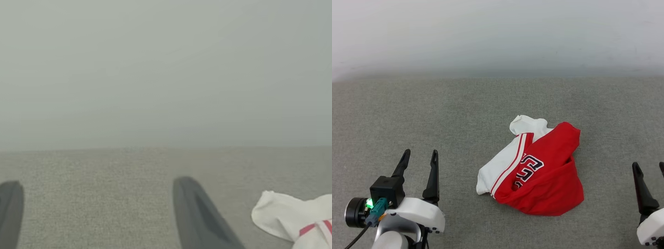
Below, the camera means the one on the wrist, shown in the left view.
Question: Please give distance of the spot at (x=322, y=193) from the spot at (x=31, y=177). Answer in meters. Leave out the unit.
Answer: 0.294

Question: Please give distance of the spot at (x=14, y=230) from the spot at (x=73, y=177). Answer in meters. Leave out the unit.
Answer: 0.308

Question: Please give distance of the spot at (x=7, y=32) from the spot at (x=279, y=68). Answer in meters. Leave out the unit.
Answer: 0.426

